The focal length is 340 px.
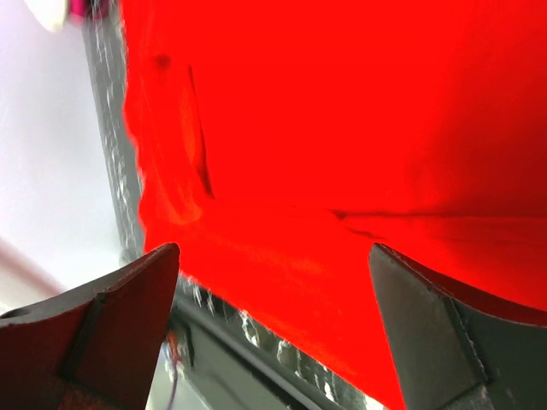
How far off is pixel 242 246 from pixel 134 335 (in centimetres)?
20.1

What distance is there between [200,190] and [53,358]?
0.284 metres

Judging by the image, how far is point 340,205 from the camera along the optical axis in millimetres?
203

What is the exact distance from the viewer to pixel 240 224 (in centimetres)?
30.0

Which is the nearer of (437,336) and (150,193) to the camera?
(437,336)

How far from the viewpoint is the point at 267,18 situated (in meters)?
0.220

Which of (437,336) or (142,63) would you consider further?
(142,63)

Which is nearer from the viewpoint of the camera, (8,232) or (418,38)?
(418,38)

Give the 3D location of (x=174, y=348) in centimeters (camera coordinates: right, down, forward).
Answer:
(-16.6, 22.7, 54.1)

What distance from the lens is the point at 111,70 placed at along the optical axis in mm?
548

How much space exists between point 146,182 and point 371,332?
38.3cm

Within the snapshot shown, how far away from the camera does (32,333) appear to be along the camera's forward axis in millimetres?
61

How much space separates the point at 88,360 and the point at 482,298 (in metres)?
0.099

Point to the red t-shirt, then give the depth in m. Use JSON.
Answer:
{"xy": [341, 112], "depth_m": 0.188}

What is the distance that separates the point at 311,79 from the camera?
7.89 inches

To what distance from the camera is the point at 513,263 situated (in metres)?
0.135

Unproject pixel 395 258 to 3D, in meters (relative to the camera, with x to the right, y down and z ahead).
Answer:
(0.043, 0.018, 0.123)

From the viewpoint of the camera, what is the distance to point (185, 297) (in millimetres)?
470
